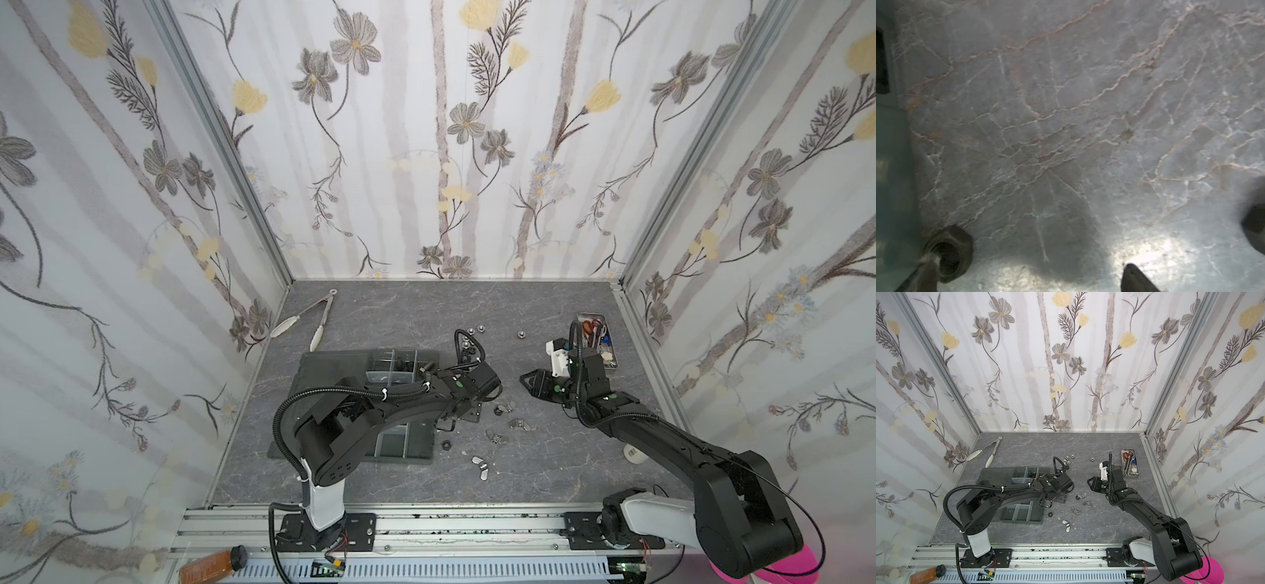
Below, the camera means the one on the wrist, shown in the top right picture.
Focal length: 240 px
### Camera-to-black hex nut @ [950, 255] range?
111 mm

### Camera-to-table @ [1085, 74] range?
120 mm

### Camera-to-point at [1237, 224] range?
133 mm

